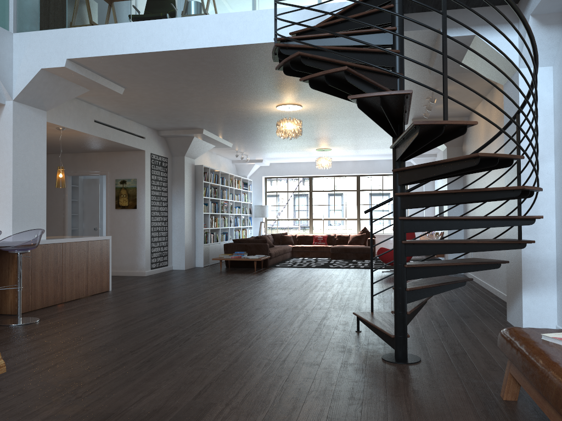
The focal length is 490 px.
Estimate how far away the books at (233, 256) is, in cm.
1077.0
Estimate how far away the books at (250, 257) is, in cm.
1068.0
